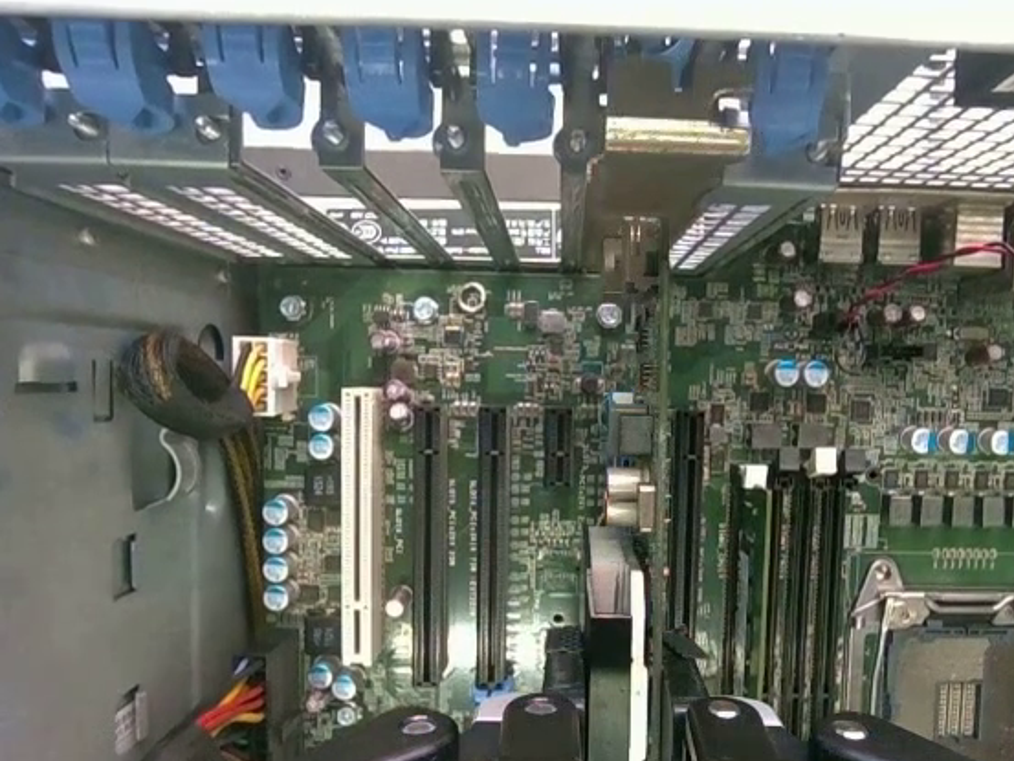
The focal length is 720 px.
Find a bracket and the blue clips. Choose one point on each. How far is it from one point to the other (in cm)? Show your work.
Bracket: at (651, 132), depth ≈ 11.5 cm
Blue clips: at (395, 72), depth ≈ 10.5 cm
Gap in the image plane ≈ 3.9 cm
Depth gap = 11.5 - 10.5 = 1.0 cm
Total distance = √(gap in the image plane² + depth gap²) = √(3.9² + 1.0²) = 4.0 cm
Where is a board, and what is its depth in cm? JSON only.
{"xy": [552, 345], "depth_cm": 23.1}
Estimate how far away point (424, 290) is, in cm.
22.9
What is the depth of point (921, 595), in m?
0.237
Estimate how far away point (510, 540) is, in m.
0.234
